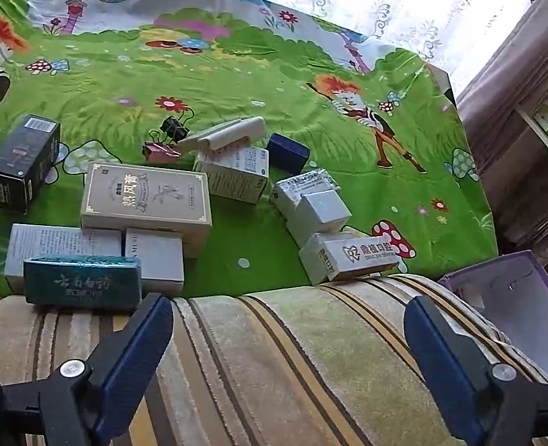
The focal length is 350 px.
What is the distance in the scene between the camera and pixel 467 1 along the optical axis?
0.78m

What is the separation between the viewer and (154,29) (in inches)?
20.76

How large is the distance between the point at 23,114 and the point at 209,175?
0.23 m

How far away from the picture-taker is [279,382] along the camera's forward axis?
16.7cm

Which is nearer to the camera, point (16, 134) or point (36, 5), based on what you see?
point (16, 134)

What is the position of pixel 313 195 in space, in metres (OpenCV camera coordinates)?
(0.036, -0.025, 0.324)

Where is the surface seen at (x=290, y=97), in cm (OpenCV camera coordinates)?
(2.4, -19.3, 52.1)

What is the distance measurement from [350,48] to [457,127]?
0.33 m

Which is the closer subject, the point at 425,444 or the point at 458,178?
the point at 425,444

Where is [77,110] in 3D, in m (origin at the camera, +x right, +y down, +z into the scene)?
(-0.224, -0.123, 0.339)

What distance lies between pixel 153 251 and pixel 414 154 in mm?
488

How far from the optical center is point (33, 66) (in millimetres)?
355

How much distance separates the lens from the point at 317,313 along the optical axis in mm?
224

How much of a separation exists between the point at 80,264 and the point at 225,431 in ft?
0.38

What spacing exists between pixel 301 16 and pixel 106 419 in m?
0.83

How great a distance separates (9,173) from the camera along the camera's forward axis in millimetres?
210

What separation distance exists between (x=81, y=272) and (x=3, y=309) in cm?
6.3

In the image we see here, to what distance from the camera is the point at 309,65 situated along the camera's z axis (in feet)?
2.08

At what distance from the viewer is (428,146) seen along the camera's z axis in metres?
0.57

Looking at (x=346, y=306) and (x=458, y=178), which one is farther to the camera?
(x=458, y=178)

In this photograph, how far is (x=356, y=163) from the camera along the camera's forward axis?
473mm

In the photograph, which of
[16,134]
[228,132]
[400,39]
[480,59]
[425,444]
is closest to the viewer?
[425,444]

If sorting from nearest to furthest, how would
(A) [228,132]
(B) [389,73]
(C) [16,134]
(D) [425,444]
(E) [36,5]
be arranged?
(D) [425,444]
(C) [16,134]
(A) [228,132]
(E) [36,5]
(B) [389,73]
